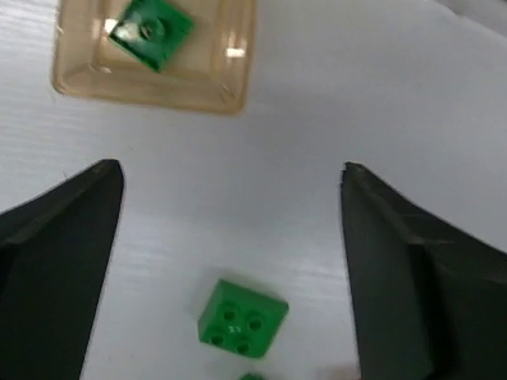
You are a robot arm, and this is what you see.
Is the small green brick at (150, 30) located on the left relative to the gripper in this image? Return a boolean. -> true
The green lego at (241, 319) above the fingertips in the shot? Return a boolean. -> False.
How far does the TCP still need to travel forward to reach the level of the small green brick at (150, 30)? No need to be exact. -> That'd be 11 centimetres.
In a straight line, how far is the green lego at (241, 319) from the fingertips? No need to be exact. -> I'd put it at 16 centimetres.
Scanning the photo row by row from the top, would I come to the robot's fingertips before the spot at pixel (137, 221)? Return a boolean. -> True.
